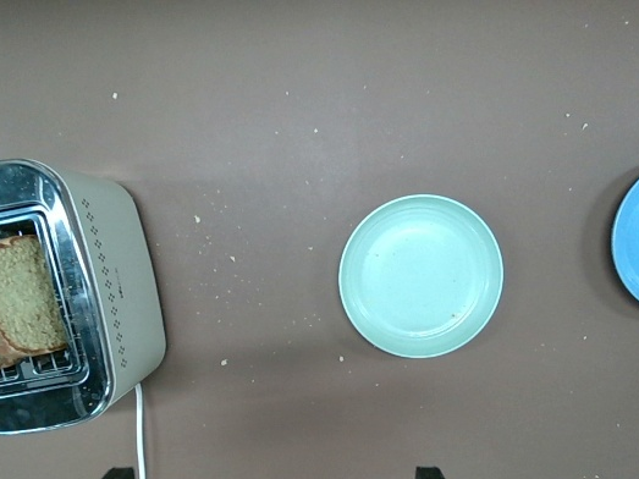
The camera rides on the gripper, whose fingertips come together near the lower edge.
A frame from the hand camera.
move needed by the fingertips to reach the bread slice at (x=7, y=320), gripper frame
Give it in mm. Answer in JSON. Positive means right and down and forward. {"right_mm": -240, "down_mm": -23, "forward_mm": 231}
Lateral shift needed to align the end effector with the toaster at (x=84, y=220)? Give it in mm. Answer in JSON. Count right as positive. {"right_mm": -195}
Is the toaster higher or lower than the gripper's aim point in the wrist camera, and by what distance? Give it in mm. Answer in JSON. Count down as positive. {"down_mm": -110}
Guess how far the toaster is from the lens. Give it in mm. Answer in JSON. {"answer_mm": 435}
